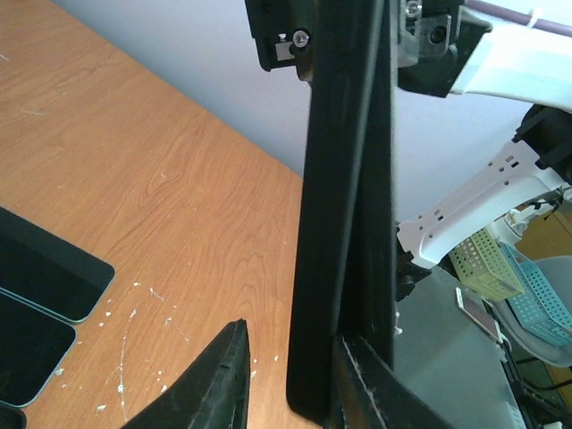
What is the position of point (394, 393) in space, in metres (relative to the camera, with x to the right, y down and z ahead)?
(0.019, 0.030, 0.058)

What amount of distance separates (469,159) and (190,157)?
590mm

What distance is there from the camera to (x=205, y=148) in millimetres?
618

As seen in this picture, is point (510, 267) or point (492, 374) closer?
point (492, 374)

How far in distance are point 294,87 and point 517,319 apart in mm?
925

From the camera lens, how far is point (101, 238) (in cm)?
39.1

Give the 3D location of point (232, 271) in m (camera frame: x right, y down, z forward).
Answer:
(-0.069, 0.076, 0.479)

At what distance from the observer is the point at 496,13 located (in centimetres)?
28.9

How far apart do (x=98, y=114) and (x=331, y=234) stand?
53.8 cm

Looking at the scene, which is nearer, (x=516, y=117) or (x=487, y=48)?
(x=487, y=48)

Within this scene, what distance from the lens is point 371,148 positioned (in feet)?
0.25

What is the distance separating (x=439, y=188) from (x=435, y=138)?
130 millimetres

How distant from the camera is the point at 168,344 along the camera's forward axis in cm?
36.3

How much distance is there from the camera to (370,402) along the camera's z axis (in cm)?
5.7

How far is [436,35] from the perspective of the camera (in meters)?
0.17

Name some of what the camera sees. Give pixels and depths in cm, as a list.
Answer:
- raised phone case (345,224): 7.5 cm

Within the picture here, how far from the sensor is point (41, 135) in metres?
0.43

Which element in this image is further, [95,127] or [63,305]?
[95,127]
